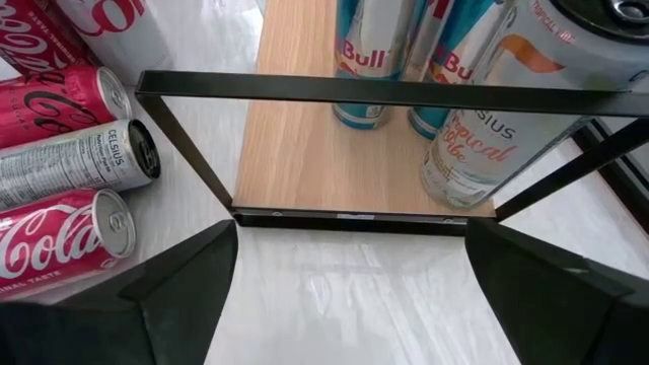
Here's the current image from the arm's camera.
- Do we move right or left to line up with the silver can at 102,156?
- Left.
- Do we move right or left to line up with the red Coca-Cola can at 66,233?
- Left.
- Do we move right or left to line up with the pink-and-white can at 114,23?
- Left.
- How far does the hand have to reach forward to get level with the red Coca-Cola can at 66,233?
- Around 9.5 cm.
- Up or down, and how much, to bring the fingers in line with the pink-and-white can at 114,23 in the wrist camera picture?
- Up 8.5 cm.
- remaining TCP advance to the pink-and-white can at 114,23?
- Around 21.0 cm.
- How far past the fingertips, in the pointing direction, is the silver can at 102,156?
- Around 14.9 cm.
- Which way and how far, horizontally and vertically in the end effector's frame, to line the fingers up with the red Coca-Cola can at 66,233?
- Left 18.0 cm / down 5.1 cm.
